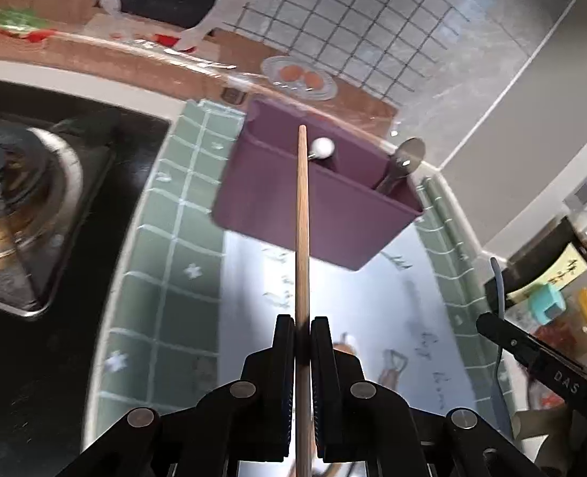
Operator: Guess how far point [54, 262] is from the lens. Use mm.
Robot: 200 mm.
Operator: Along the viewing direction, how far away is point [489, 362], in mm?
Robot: 367 mm.
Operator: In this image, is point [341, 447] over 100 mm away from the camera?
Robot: No.
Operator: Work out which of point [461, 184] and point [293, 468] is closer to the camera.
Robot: Point [293, 468].
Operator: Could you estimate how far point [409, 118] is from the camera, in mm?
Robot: 495 mm.
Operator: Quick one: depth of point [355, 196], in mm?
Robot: 283 mm.
